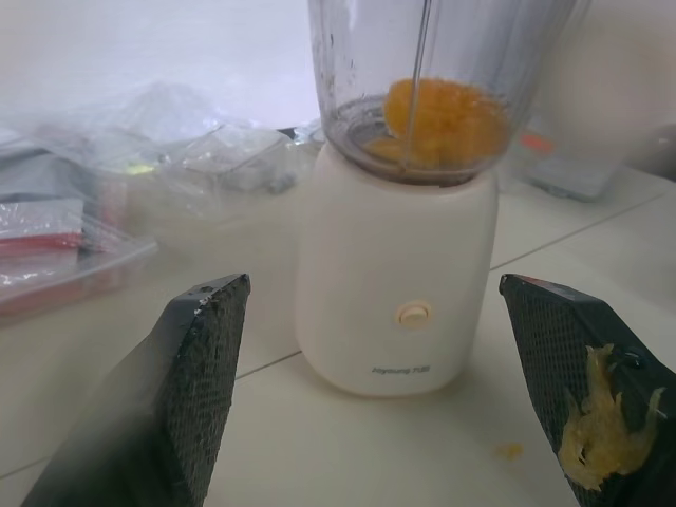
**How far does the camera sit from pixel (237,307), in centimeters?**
~9.7cm

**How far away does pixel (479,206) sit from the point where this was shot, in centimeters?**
~23.6cm

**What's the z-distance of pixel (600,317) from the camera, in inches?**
~2.9in

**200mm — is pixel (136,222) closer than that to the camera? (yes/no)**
no

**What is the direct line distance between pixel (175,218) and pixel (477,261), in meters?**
~0.336m

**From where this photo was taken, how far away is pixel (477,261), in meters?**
~0.257m

